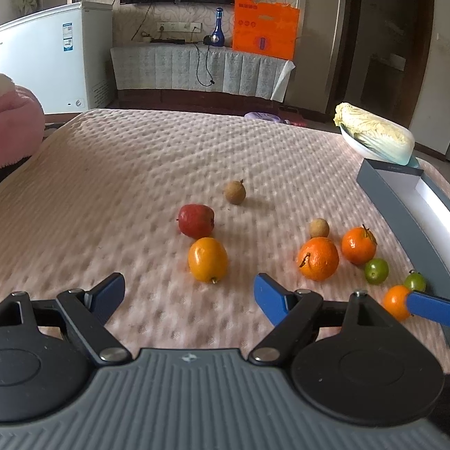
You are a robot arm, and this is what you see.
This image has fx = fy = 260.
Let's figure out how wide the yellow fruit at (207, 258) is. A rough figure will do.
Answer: about 3 cm
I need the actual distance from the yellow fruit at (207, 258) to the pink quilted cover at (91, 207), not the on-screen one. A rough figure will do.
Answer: about 15 cm
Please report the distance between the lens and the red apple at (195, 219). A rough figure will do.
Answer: about 23 cm
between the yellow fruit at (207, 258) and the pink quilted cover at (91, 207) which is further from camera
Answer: the pink quilted cover
